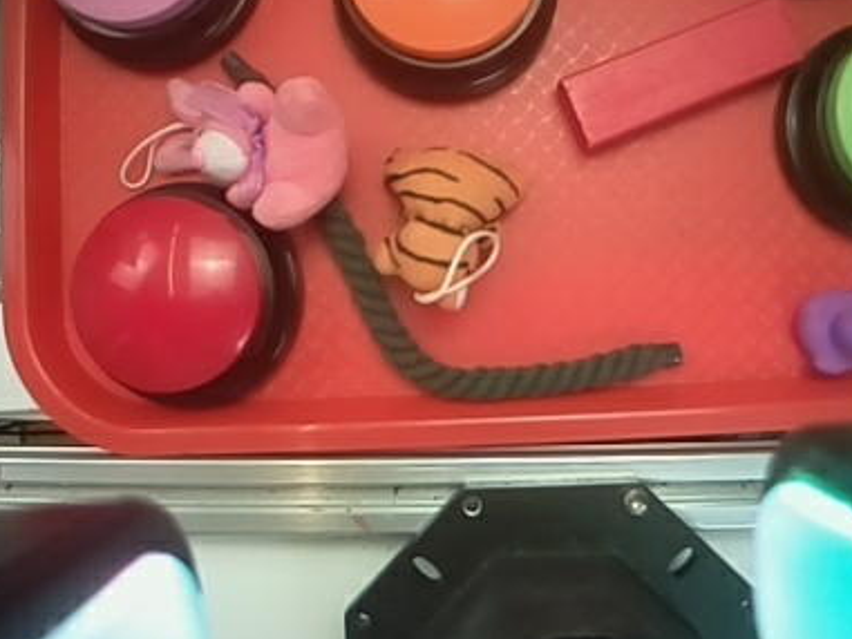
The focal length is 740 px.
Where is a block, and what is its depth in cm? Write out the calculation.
Location: (678, 74)
Opposite edges: (574, 115), (792, 28)
Span in the image = sqrt((792 - 574)^2 + (115 - 28)^2) = 235 px
Actual span: about 9.4 cm
Distance from the camera = focal length * actual span / span in the image = 740 * 9.4 / 235 = 29.6 cm
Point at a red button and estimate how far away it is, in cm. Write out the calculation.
Location: (173, 296)
Opposite edges: (142, 394), (195, 200)
Span in the image = sqrt((195 - 142)^2 + (394 - 200)^2) = 201 px
Actual span: about 7.2 cm
Distance from the camera = focal length * actual span / span in the image = 740 * 7.2 / 201 = 26.5 cm
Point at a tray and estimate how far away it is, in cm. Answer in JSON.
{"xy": [703, 249], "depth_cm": 29.4}
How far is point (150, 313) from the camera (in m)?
0.253
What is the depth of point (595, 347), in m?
0.292
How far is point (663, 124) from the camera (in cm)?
29.0
